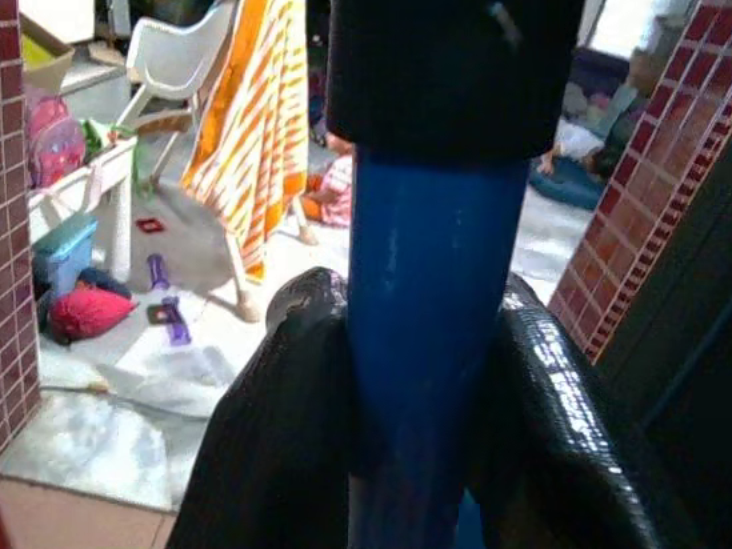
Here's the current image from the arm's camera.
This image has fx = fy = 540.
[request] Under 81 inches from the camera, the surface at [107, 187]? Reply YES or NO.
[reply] YES
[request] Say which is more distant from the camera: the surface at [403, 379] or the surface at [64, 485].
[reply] the surface at [64, 485]
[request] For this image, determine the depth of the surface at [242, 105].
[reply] 51.1 inches
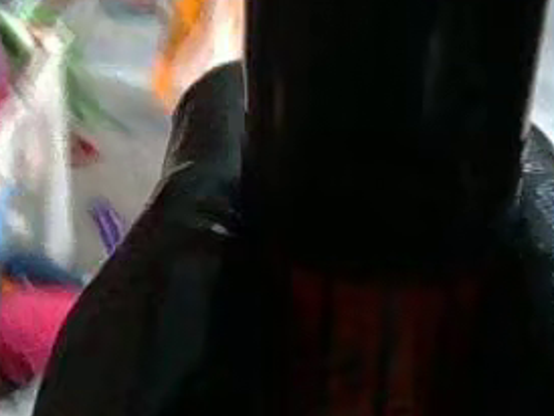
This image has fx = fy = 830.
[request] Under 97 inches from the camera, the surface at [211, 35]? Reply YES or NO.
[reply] YES
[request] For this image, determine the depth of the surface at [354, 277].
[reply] 2.6 inches
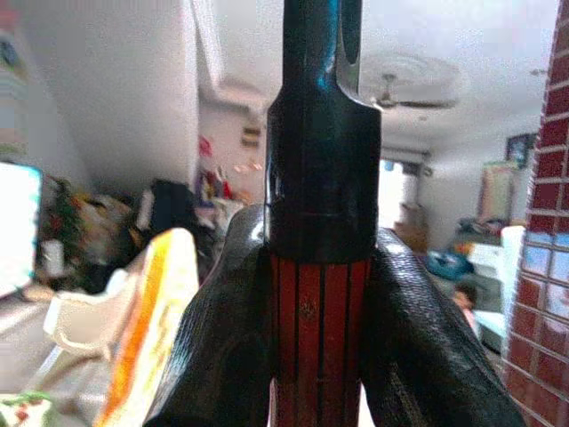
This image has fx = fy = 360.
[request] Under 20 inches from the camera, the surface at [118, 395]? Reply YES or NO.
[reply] NO
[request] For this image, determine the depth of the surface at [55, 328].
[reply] 39.9 inches
